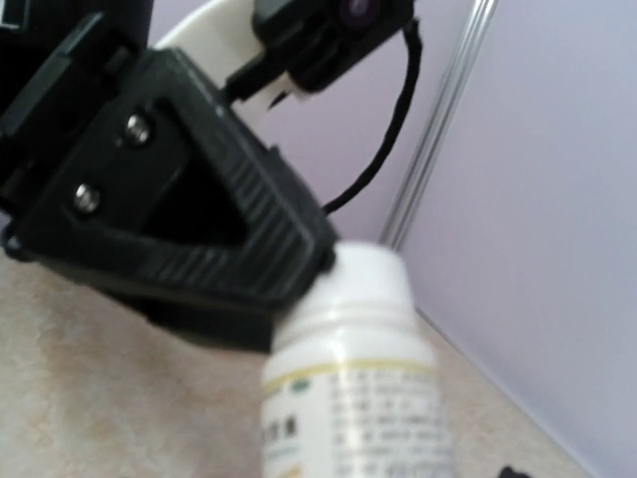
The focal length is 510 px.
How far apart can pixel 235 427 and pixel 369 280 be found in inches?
16.52

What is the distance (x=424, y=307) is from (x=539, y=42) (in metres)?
0.485

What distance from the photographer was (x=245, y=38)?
0.535 feet

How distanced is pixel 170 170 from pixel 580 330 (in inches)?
25.97

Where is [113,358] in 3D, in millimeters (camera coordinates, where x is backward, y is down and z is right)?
(-491, 121, -204)

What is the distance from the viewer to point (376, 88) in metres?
0.810

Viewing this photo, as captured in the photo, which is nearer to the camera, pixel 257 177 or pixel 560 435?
pixel 257 177

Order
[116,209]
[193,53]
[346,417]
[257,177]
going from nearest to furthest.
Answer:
[346,417]
[257,177]
[116,209]
[193,53]

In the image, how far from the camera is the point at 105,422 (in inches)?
16.11

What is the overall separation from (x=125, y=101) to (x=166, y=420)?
38.6 cm

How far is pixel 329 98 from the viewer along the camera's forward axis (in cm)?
77.8

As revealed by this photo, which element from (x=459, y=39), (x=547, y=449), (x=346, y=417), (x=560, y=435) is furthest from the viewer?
(x=459, y=39)

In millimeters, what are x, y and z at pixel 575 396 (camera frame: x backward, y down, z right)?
(-625, 213, 355)

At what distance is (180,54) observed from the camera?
0.403ft

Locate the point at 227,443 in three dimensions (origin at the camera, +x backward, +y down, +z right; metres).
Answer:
(-0.441, 0.186, -0.078)

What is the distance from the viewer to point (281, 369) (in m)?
0.086

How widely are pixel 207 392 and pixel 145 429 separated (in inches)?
3.40

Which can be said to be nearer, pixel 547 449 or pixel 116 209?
pixel 116 209

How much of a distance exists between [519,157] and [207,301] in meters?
0.745

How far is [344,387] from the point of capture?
79mm

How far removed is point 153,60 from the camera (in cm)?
12.3

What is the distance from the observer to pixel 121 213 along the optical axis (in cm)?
12.3

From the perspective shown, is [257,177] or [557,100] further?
[557,100]
